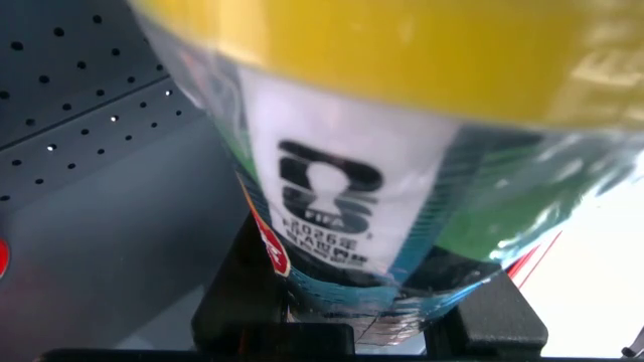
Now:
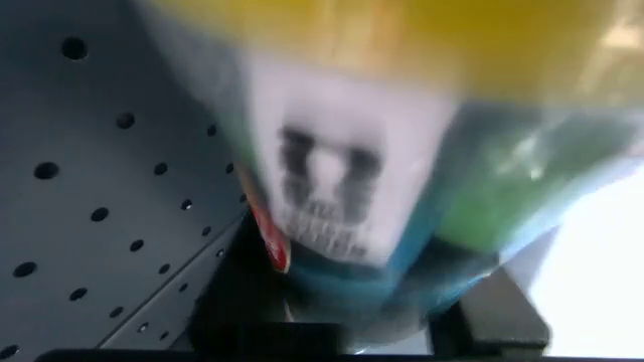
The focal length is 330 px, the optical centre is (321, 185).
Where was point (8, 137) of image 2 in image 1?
out of view
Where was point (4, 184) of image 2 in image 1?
out of view
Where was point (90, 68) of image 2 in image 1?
out of view
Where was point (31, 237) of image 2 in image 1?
out of view
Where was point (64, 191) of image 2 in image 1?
out of view
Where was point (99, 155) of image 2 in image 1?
out of view
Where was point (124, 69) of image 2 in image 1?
out of view
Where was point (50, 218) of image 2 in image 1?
out of view
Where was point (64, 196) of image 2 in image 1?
out of view
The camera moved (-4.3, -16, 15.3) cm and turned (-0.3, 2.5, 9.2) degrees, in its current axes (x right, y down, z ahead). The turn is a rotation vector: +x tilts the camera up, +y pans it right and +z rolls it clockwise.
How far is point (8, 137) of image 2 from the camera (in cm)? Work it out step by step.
Same point in image 1: out of view, so can't triangulate
Depth by eye ≈ 7.7 cm
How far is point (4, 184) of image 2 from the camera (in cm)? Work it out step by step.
Same point in image 1: out of view, so can't triangulate
Depth by eye ≈ 8.2 cm
